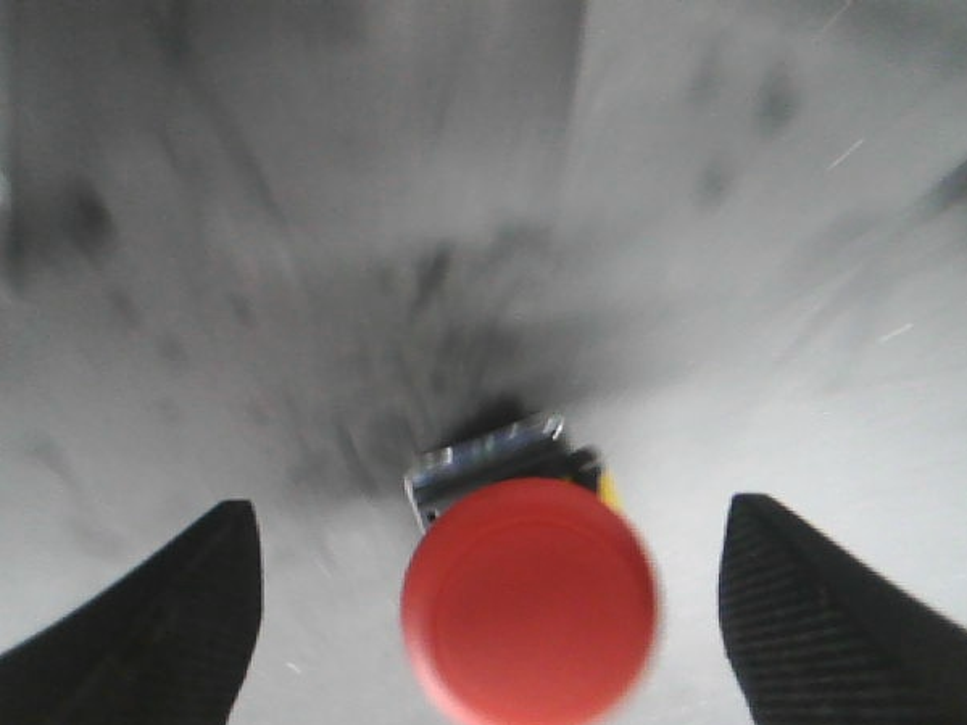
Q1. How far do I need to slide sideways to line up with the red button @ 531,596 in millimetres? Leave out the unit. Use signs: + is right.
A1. +4

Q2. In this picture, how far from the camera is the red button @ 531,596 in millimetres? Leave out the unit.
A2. 111

